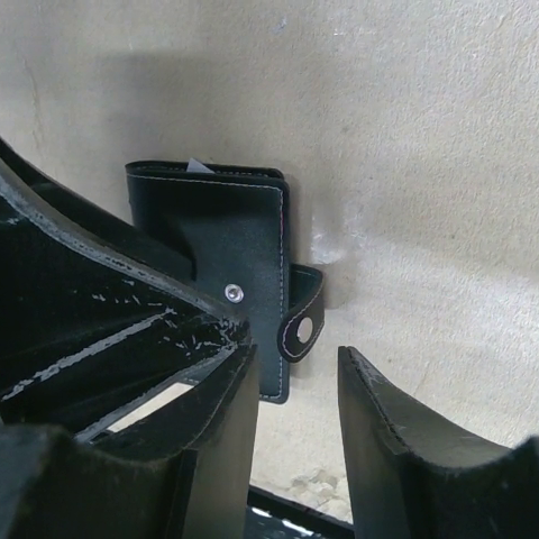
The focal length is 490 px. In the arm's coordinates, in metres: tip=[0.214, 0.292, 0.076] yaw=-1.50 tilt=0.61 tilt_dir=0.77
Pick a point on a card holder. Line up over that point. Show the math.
Card holder: at (215, 213)
Spot straight below the gripper: (361, 288)
Error right in the picture: about -0.060 m
Error up in the picture: about 0.030 m
Picture right, in the arm's axes = (cos(yaw), sin(yaw)) = (cos(-1.50), sin(-1.50)) = (0.071, -0.997)
Picture up, in the arm's axes = (-sin(yaw), cos(yaw)) = (0.997, 0.071)
Move = error right * picture right + error up * picture up = -0.060 * (0.071, -0.997) + 0.030 * (0.997, 0.071) = (0.026, 0.062) m
Target = tip + move = (0.214, 0.292) + (0.026, 0.062) = (0.240, 0.354) m
Length of the move = sqrt(0.026^2 + 0.062^2) = 0.067 m
Lined up already (within 0.02 m)? 0.067 >= 0.02, so no
